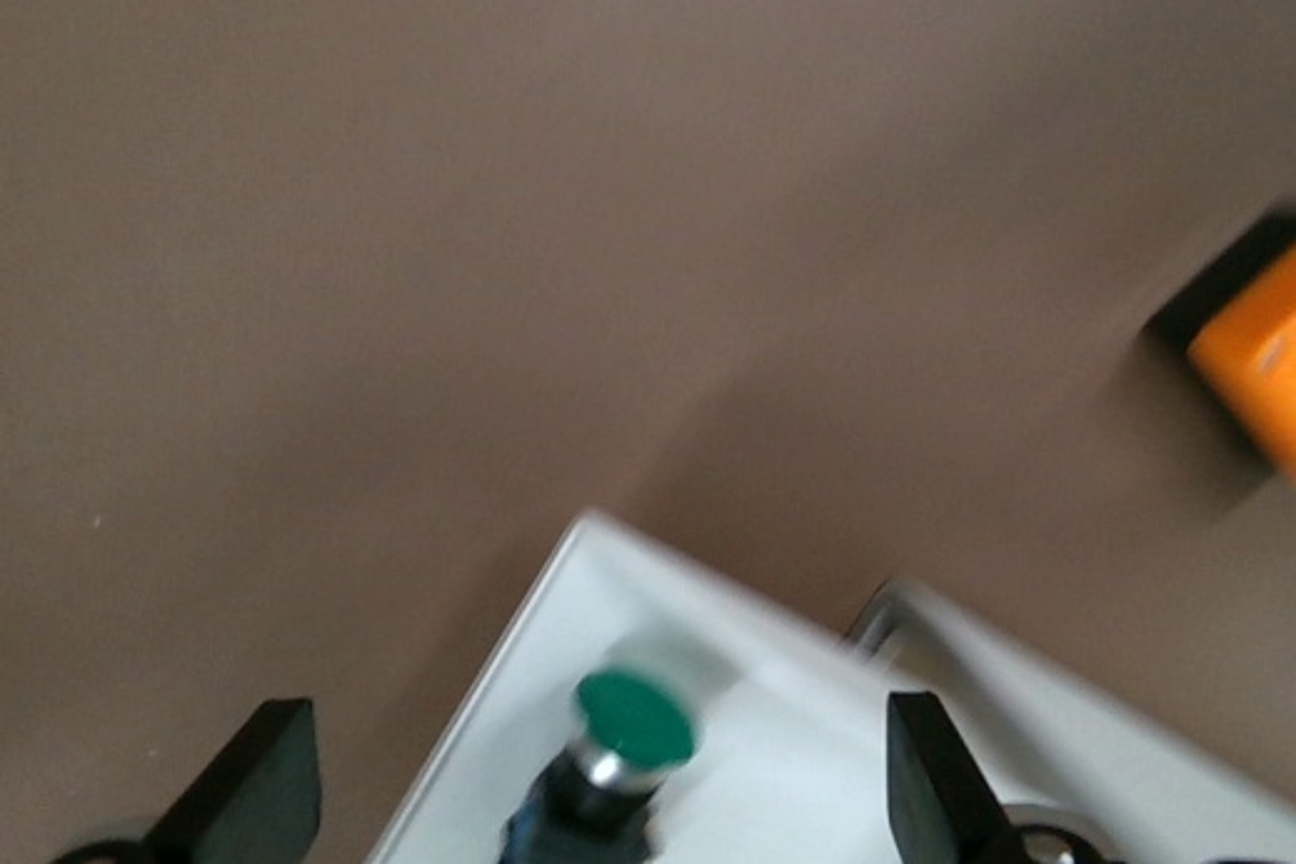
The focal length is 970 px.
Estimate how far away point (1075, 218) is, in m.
0.36
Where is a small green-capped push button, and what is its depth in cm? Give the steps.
Position in the image: (635, 717)
Endpoints: (580, 685), (690, 755)
Size in pixels = √((690 − 580)² + (755 − 685)²) = 130 px
Physical size ≈ 3.7 cm
Distance = focal length × physical size ÷ size in pixels = 970 × 3.7 ÷ 130 = 27.6 cm
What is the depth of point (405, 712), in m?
0.37
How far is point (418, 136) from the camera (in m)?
0.33
